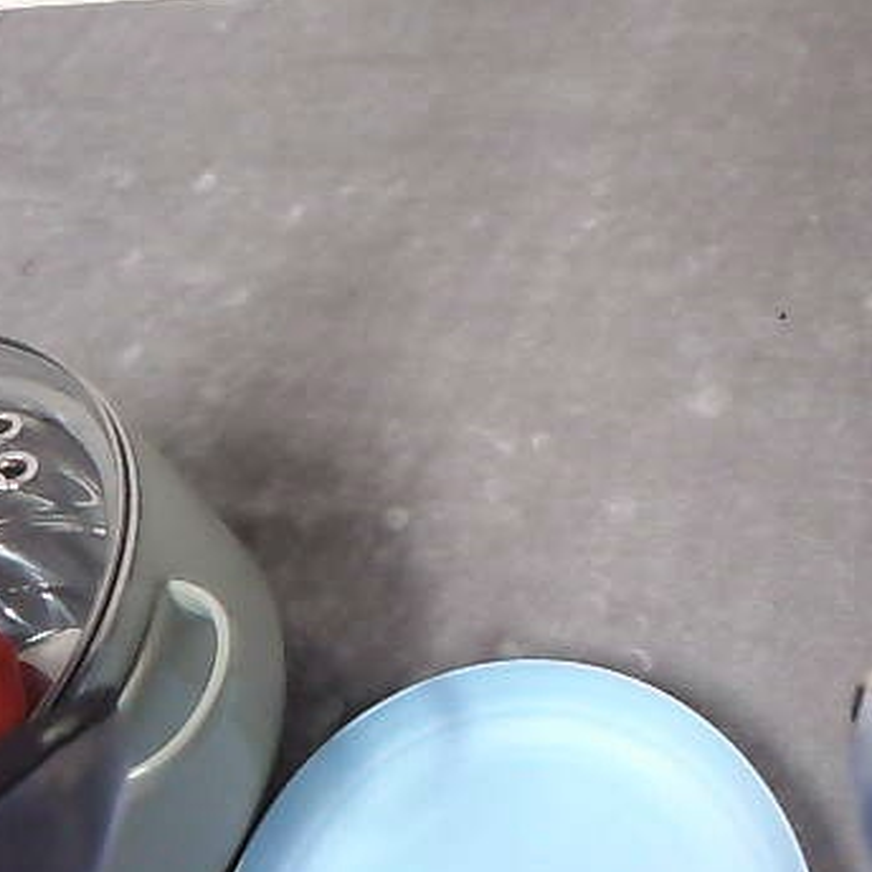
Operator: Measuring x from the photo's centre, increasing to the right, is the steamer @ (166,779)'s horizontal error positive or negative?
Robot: negative
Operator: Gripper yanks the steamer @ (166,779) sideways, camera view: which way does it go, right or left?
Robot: right
